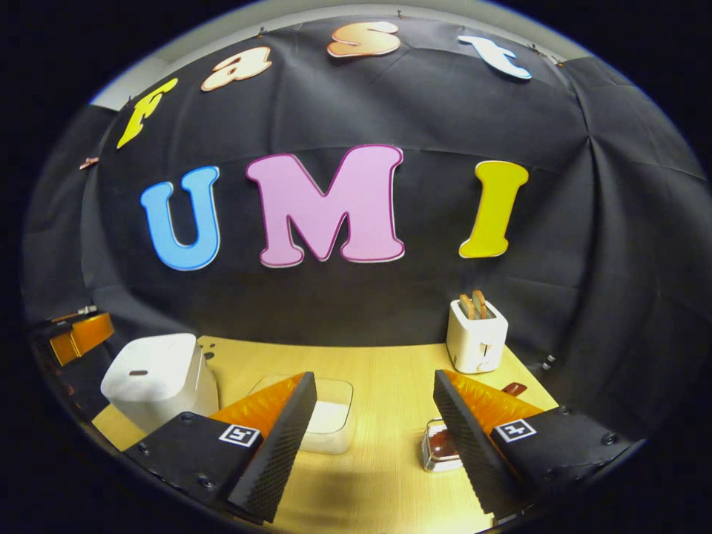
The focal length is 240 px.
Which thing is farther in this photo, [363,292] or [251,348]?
[251,348]

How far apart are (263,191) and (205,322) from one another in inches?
22.03

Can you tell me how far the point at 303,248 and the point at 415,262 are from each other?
0.926 feet

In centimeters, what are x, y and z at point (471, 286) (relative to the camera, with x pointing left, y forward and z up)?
(-32.9, 62.6, -6.2)

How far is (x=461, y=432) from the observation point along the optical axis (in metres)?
0.075

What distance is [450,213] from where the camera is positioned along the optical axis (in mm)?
533

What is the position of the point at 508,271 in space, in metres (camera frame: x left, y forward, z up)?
(-0.450, 0.605, -0.013)

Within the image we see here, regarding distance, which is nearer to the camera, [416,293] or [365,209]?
[365,209]

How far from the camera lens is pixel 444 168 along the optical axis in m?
0.483

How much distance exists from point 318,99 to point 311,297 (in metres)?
0.580

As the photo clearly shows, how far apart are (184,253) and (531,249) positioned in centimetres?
100.9

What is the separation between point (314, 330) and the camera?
2.301 feet

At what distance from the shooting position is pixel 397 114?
0.431 m

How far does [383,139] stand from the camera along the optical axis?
18.10 inches

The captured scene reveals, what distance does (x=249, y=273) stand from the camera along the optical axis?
0.613 metres

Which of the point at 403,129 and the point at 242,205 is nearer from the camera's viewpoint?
the point at 403,129

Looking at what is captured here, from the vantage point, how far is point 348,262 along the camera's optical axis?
1.925ft
